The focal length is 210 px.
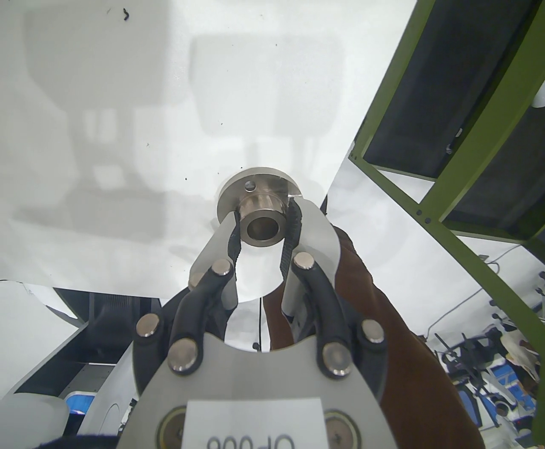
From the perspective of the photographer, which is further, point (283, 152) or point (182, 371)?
point (283, 152)

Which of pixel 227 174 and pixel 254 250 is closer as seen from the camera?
pixel 227 174

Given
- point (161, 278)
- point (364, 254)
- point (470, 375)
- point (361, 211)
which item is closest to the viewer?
point (161, 278)

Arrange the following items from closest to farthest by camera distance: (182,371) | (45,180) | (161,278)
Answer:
(182,371), (45,180), (161,278)

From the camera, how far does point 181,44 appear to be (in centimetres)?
8.3

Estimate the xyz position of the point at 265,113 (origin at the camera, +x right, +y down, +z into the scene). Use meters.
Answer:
(0.001, -0.052, 0.101)

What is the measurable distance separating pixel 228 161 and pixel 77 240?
0.420 feet

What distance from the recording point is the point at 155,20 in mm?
77

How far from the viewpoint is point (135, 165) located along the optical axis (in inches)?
4.50

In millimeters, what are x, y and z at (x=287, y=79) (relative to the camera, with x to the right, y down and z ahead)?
(11, -65, 93)

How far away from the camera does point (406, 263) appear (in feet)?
3.98

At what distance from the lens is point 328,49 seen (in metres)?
0.09

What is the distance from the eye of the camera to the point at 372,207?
93.7 cm

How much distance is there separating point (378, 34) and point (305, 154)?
6.2 cm

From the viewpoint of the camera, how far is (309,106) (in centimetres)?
10.0

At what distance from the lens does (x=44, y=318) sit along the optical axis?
1233 mm

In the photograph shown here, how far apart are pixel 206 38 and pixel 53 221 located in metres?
0.15

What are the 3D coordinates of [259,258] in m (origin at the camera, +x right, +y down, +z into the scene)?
(-0.004, 0.033, 0.166)

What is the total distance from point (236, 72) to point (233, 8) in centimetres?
2.3

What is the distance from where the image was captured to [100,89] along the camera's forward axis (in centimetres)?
9.1

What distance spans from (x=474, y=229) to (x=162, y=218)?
0.61 meters

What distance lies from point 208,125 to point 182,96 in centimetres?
1.7

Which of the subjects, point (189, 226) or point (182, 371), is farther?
point (189, 226)
